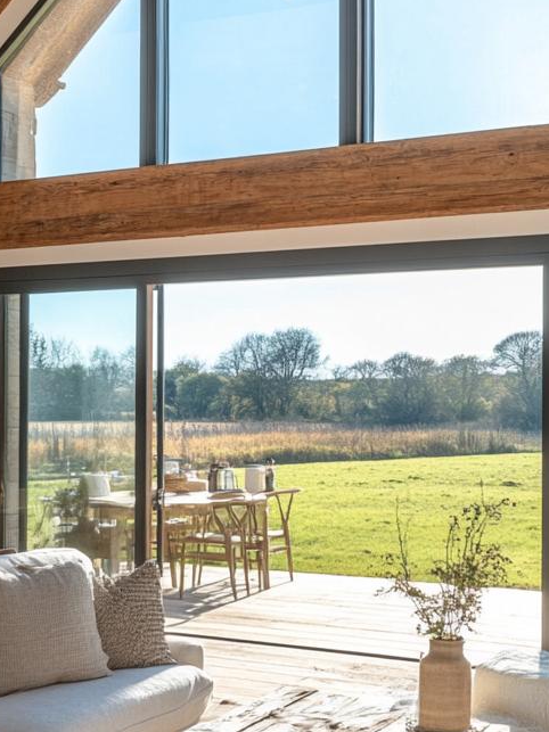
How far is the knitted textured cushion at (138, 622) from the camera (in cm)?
414.5
